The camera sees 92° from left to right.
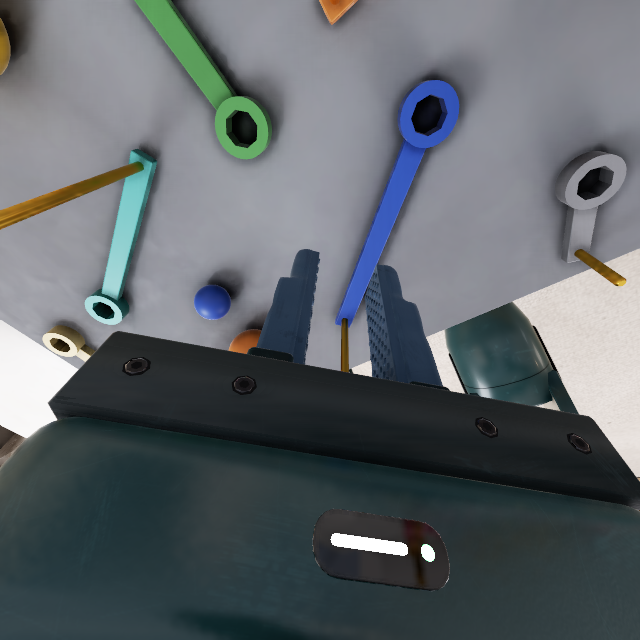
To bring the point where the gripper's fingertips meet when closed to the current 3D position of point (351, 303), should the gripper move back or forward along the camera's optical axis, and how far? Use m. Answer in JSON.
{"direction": "forward", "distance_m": 0.107}

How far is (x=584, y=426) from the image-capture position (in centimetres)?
6.9

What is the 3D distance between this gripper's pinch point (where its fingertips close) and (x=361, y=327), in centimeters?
13.8

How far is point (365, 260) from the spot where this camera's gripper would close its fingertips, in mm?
89

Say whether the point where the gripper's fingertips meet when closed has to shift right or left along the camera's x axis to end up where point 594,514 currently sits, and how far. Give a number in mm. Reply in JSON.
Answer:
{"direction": "right", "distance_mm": 35}

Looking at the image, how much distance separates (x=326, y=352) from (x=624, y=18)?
280mm

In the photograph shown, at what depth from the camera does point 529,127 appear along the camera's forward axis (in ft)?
0.60

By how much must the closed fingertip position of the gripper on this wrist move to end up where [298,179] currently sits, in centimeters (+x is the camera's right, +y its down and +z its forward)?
(-2.6, -7.4, 5.8)

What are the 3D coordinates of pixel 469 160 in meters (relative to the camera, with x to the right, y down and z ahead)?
(0.096, -0.102, 0.196)

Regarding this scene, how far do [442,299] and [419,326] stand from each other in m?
0.17

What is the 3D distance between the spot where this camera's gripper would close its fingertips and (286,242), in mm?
102

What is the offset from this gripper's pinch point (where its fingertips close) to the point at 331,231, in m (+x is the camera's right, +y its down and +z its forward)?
(-0.003, -0.044, 0.079)

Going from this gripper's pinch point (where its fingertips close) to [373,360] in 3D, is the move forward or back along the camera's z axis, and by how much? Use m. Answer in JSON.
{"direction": "back", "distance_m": 0.036}

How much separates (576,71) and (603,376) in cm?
146.6

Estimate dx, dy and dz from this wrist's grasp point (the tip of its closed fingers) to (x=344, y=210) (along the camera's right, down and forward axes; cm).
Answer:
(0.6, -5.7, 6.9)

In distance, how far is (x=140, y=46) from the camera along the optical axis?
0.17 meters

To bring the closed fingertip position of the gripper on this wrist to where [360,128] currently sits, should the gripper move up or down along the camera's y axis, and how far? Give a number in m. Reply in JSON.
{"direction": "up", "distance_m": 0.096}

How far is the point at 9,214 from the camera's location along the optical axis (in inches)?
4.80

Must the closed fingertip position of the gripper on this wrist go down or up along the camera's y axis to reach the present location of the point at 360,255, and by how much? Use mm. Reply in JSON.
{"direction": "up", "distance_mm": 27}

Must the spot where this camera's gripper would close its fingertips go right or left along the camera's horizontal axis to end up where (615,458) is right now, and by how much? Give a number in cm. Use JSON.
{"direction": "right", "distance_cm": 5.0}
